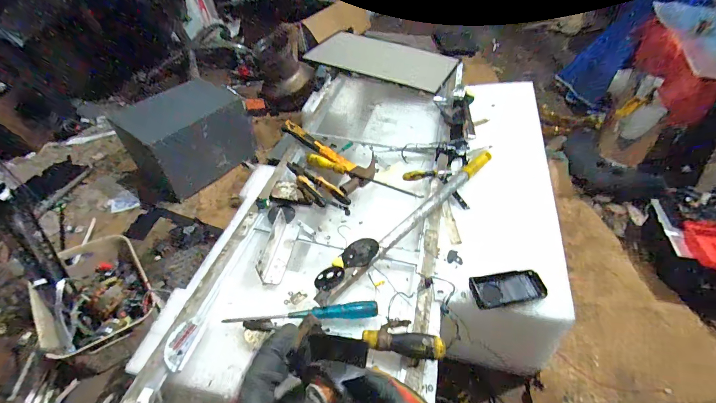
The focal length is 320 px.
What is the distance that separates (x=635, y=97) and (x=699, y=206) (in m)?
0.392

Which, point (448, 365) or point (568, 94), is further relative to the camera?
point (568, 94)

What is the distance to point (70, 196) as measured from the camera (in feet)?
3.689

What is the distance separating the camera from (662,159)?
950 millimetres

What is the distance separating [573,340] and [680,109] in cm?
74.1

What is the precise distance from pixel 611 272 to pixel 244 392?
1.007 meters

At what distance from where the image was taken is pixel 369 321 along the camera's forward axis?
50.5cm

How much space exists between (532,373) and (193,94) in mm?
1913

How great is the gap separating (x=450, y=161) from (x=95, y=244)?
0.944m

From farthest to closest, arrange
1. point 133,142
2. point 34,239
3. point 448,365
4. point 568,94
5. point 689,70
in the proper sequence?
point 568,94 > point 133,142 > point 689,70 > point 34,239 > point 448,365

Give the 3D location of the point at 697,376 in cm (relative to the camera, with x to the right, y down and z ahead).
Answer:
(73.9, 38.0, 68.8)

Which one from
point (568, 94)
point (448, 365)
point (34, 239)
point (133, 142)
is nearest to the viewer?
point (448, 365)

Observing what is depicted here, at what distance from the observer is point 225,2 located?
199.9 centimetres

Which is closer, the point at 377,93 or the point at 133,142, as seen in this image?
the point at 377,93

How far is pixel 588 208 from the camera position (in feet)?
3.510

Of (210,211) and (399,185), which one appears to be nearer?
(399,185)

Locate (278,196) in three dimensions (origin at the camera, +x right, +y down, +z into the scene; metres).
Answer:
(-0.170, -0.010, 0.674)

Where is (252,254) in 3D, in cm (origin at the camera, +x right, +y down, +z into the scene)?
(-20.2, 10.3, 60.9)

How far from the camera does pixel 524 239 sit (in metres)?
0.608

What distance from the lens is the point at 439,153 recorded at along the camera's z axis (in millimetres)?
796

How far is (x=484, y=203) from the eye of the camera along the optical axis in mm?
683

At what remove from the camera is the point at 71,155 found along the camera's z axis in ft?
4.021

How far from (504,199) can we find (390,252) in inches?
11.12
